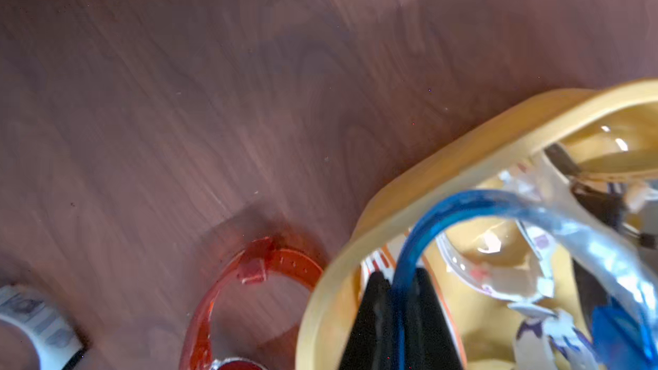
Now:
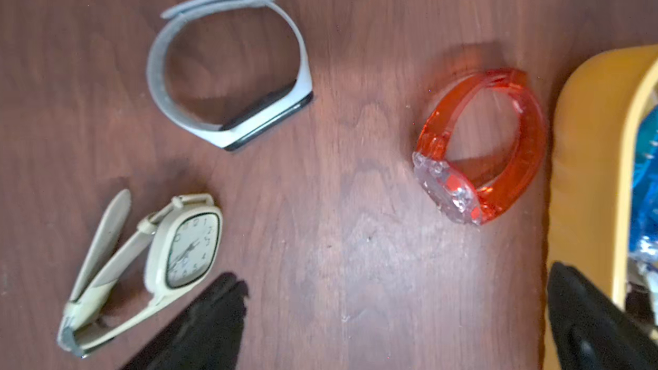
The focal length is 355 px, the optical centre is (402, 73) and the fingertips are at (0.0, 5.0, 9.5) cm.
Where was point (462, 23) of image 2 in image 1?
[200, 207]
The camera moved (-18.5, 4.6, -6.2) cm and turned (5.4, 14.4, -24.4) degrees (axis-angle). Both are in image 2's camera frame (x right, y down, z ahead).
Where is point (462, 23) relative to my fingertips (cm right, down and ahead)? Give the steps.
Match in image 1: (200, 207)
Lens distortion: small
Corrected for the turn = (200, 207) rotated by (-5.4, -14.4, 24.4) degrees = (-10, 137)
Disparity in x = -10 − 462 = -472 px
Pixels from centre = -10 − 402 = -412 px
Depth = (focal length × move right − pixels from centre × move ahead) ÷ disparity = (355 × (-18.5) − (-412) × (-6.2)) ÷ (-472) = (-6567.5 − 2554.4) ÷ (-472) = -9121.9 ÷ (-472) = 19.3 cm
Right of the camera = (x − centre x) × depth ÷ focal length = (462 − 402) × 19.3 ÷ 355 = 3.3 cm
Down from the camera = (y − centre y) × depth ÷ focal length = (23 − 73) × 19.3 ÷ 355 = -2.7 cm
Offset = (right, down, depth) − fingertips = (3.3, -2.7, 19.3) − (0.0, 5.0, 9.5) = (3.3, -7.7, 9.8) cm
Would the fingertips close on that exact spot? no
